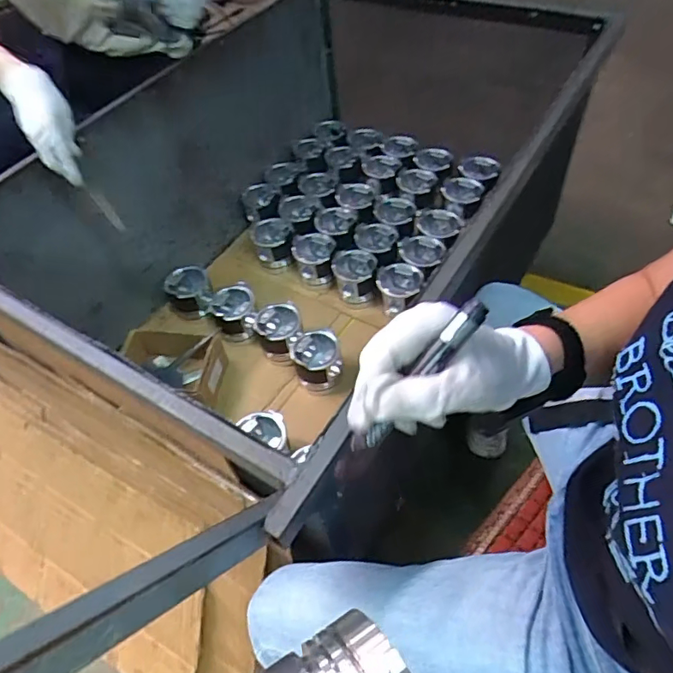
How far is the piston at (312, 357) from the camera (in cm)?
106.8
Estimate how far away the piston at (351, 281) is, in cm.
119.4
